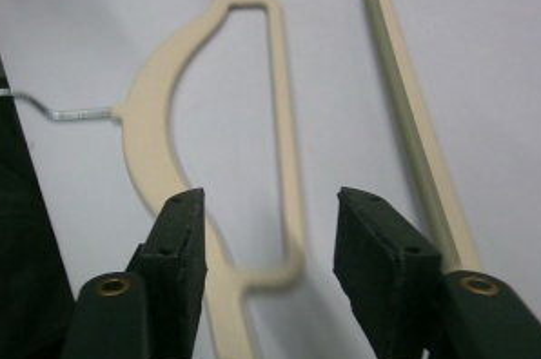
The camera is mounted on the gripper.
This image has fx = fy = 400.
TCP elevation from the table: 2.8 cm
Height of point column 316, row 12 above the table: 0.0 cm
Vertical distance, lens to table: 12.9 cm
